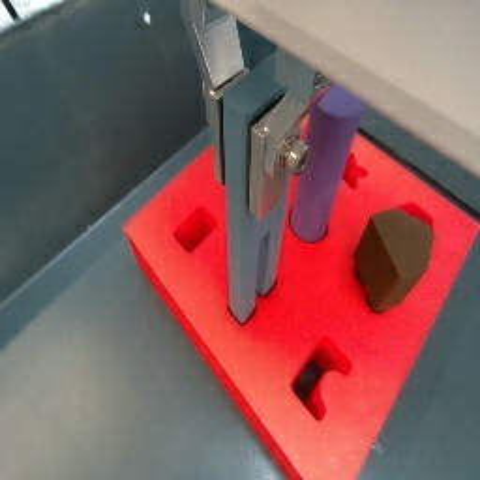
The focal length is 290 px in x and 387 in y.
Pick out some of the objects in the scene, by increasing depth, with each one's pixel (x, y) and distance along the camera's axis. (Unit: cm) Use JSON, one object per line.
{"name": "purple cylinder", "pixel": [334, 120], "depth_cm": 17.5}
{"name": "brown block", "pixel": [392, 254], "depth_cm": 19.0}
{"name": "red foam block", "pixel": [317, 375], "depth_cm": 24.8}

